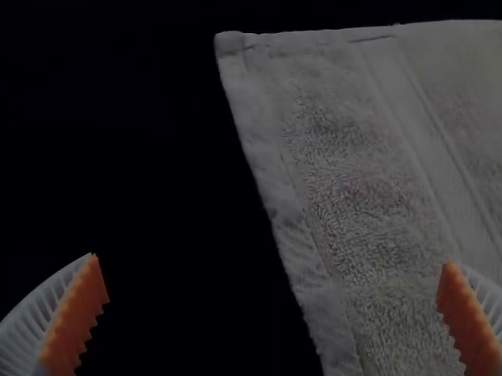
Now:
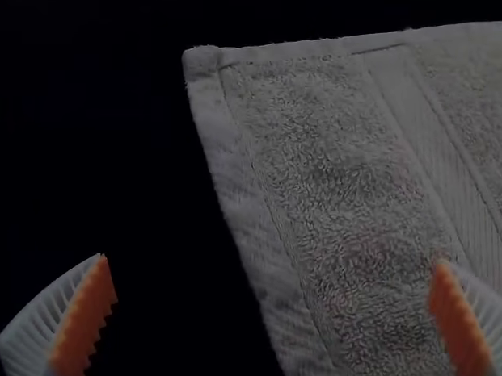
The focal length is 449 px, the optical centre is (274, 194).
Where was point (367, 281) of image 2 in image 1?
[355, 210]
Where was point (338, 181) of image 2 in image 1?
[333, 135]
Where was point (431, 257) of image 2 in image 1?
[407, 196]
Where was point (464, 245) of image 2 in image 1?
[434, 190]
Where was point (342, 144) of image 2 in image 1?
[337, 108]
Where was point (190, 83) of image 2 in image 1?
[220, 59]
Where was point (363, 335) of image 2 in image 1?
[351, 250]
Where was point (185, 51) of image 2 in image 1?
[216, 34]
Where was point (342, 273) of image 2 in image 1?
[335, 202]
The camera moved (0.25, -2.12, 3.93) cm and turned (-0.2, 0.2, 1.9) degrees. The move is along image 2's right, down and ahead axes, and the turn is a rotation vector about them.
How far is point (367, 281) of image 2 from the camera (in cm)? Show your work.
Match in image 1: (355, 210)
Lens distortion: small
With the camera's turn undone = (355, 210) rotated by (0.2, -0.2, -1.9) degrees = (354, 206)
Shift in y = 206 - 281 = -75 px
Pixels from centre = 206 - 194 = 12 px
Depth = (focal length * move down - pixels from centre * move ahead) / shift = (449 * (-2.12) - 12 * 3.93) / (-75) = (-951.88 - 47.16) / (-75) = -999.04 / (-75) = 13.3 cm
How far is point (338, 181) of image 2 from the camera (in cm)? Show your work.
Match in image 1: (333, 135)
Lens distortion: small
With the camera's turn undone = (333, 135) rotated by (0.2, -0.2, -1.9) degrees = (329, 132)
Shift in y = 132 - 181 = -49 px
Pixels from centre = 132 - 194 = -62 px
Depth = (focal length * move down - pixels from centre * move ahead) / shift = (449 * (-2.12) - (-62) * 3.93) / (-49) = (-951.88 - (-243.66)) / (-49) = -708.22 / (-49) = 14.5 cm
